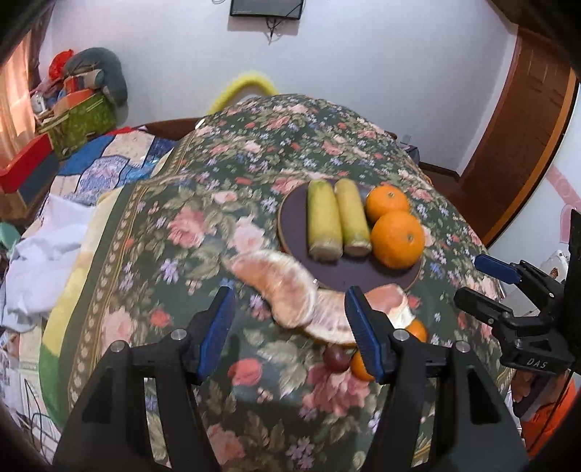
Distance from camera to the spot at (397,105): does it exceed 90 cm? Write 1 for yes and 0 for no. 1
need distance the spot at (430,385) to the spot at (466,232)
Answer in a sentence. The segment joining the spot at (430,385) and the spot at (466,232) has a length of 33.7 cm.
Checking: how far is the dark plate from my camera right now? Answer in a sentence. The dark plate lies at roughly 24.0 cm from the camera.
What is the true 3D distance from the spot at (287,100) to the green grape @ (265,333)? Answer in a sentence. I can't see the green grape here.
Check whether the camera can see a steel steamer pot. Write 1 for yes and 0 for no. 0
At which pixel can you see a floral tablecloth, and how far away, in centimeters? (203,232), 23.6 cm
